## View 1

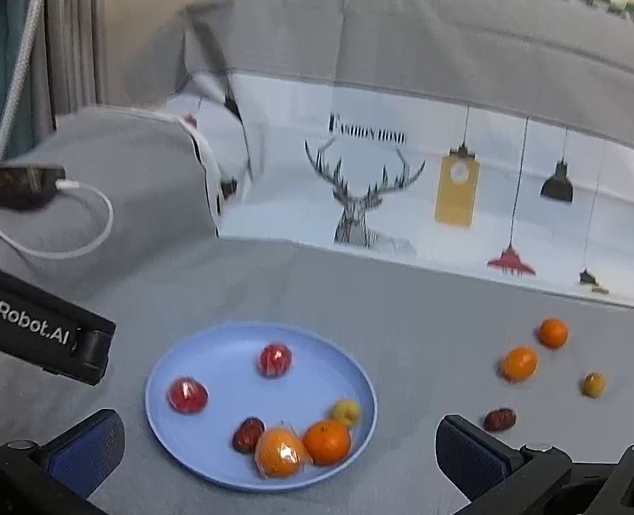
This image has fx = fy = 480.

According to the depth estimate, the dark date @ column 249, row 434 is 362 millimetres from the camera.
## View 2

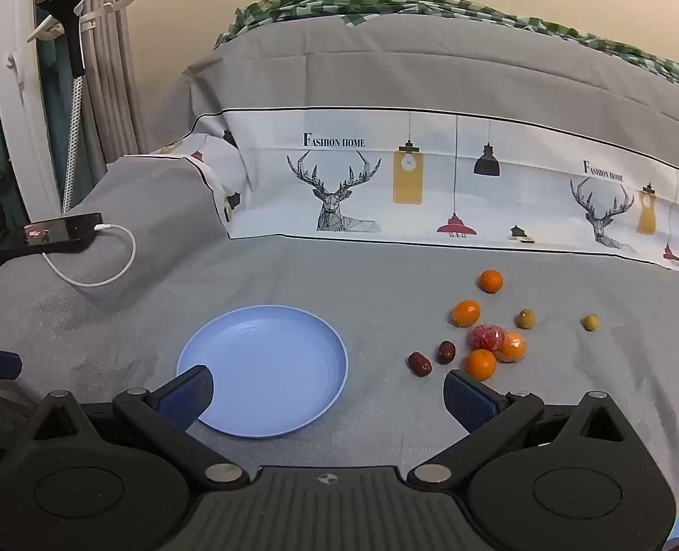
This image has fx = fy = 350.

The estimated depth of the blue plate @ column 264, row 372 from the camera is 399 millimetres.
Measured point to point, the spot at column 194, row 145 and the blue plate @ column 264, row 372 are 496 millimetres apart.
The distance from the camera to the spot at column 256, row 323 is 457 millimetres.
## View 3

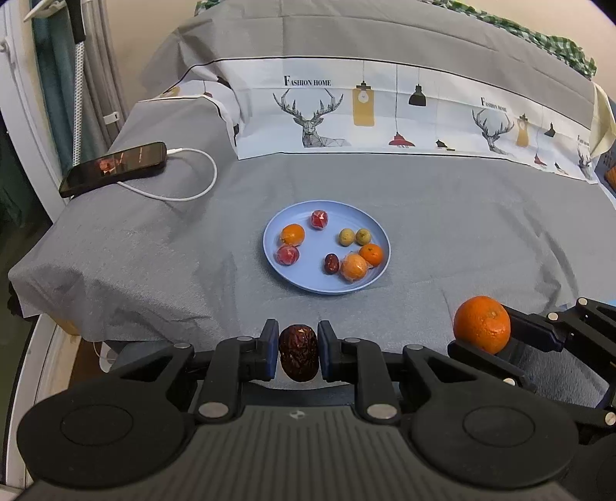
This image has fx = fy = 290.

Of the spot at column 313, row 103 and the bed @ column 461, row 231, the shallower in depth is the bed @ column 461, row 231.
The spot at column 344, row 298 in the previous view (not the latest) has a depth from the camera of 524 millimetres.
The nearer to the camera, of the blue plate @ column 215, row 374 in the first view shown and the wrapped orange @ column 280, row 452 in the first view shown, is the wrapped orange.
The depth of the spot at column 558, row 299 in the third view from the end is 630 millimetres.
